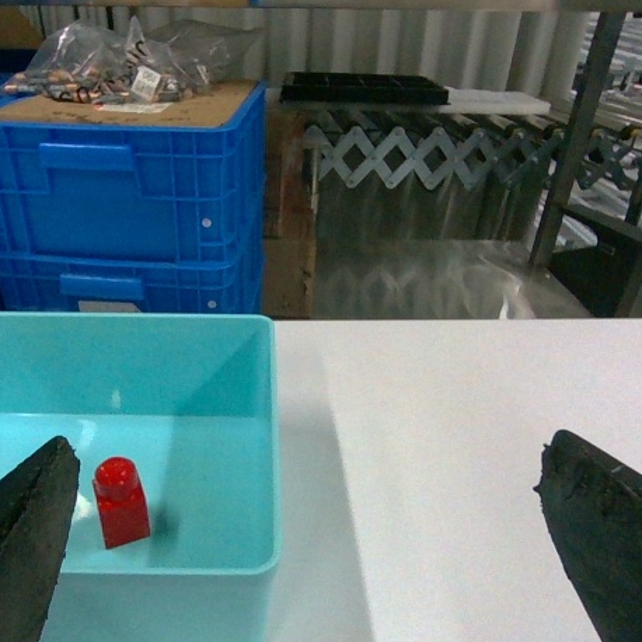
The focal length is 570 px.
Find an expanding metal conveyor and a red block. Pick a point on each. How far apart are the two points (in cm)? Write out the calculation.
Expanding metal conveyor: pixel (432, 152), depth ≈ 150.8 cm
Red block: pixel (121, 502), depth ≈ 36.1 cm
Difference across the image ≈ 80.8 cm
Depth difference = 150.8 − 36.1 = 114.7 cm
Distance = √(difference across the image² + depth difference²) = √(80.8² + 114.7²) = 140.3 cm
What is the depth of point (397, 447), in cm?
47.2
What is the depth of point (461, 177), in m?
1.523
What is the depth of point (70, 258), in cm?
68.5
